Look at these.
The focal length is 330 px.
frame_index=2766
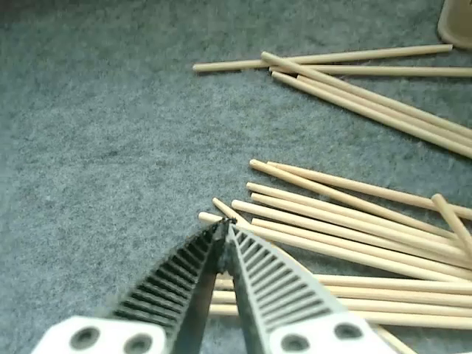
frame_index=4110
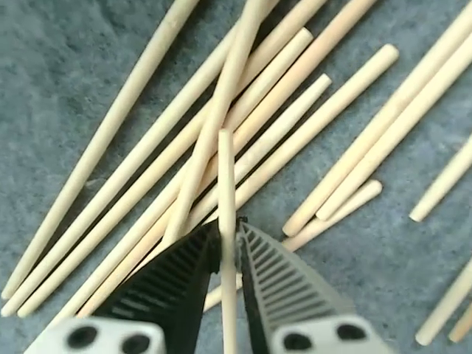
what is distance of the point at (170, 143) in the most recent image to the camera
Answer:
117mm
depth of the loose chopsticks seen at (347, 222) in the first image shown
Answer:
198mm
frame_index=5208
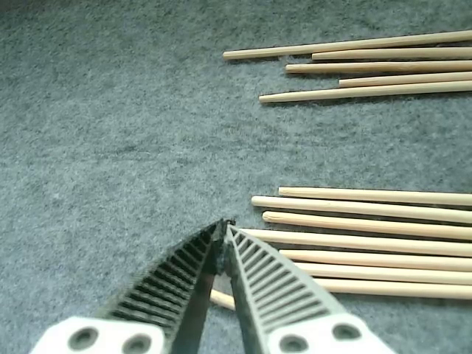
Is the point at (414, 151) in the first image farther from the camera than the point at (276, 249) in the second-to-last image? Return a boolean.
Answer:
true
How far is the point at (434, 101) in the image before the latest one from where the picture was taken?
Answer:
103mm
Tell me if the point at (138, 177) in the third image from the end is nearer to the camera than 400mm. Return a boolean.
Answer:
true
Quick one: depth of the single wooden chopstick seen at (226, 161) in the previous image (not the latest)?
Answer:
112mm
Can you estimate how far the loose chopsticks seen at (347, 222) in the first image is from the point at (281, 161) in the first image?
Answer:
60mm
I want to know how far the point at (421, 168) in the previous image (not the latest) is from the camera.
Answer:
115mm
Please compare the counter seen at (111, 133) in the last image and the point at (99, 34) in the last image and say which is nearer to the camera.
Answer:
the counter seen at (111, 133) in the last image
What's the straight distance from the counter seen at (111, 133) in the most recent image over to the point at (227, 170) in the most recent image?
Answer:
97mm
